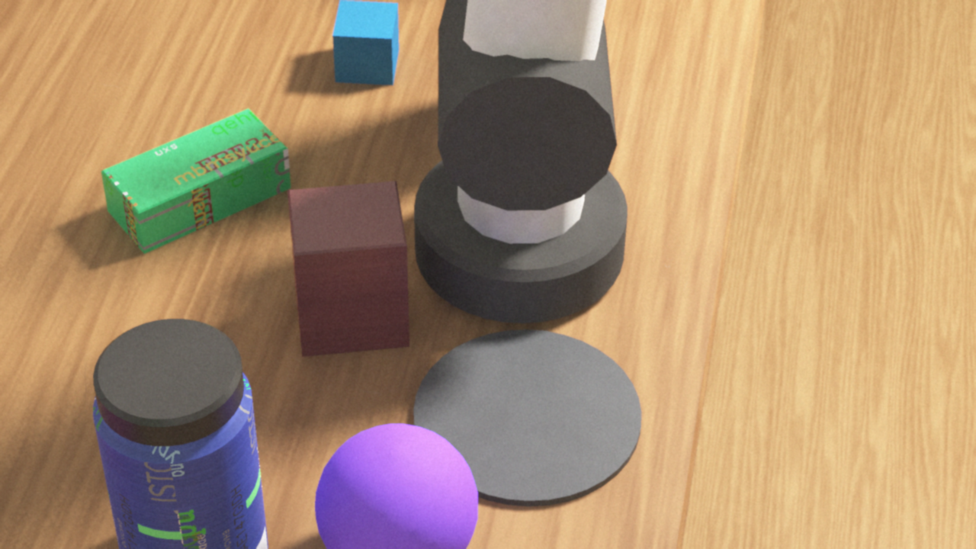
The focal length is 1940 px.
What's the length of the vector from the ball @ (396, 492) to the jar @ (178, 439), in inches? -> 3.6 inches
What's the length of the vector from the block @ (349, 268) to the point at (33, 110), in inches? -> 10.0 inches
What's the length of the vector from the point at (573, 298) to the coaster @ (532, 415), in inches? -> 2.7 inches
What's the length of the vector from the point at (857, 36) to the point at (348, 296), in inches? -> 56.0 inches
